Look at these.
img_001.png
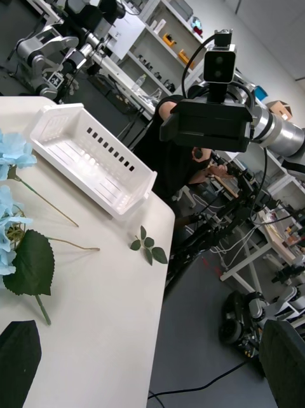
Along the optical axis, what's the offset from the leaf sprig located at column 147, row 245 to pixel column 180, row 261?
0.37 meters.
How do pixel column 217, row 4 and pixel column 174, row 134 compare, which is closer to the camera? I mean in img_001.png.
Pixel column 174, row 134.
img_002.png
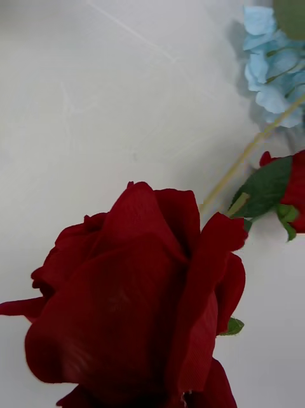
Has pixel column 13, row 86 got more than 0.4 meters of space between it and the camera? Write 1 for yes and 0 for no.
0
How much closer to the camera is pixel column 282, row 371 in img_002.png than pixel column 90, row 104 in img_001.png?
3.33 meters.
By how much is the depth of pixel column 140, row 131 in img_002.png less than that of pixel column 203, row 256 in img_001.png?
2.66 meters.
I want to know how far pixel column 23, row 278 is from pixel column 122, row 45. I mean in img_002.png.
0.23 meters.
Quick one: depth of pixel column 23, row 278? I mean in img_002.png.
0.24 meters.
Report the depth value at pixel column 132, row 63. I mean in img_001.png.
5.19 meters.
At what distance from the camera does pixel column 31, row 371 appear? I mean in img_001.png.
0.10 meters.
